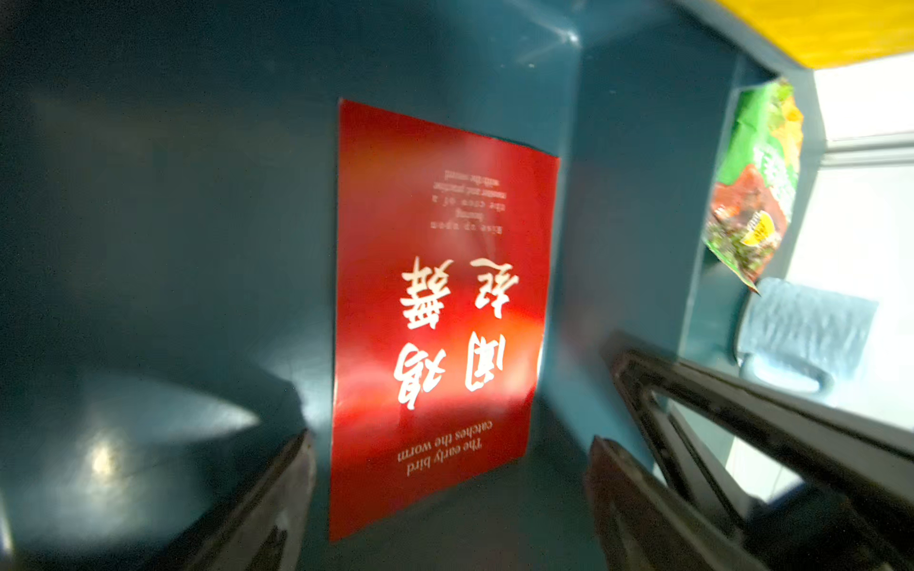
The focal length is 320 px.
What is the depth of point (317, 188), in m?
0.092
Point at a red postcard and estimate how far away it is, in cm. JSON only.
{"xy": [445, 195], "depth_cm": 11.3}
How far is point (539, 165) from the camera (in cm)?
13.4
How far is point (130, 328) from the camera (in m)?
0.076
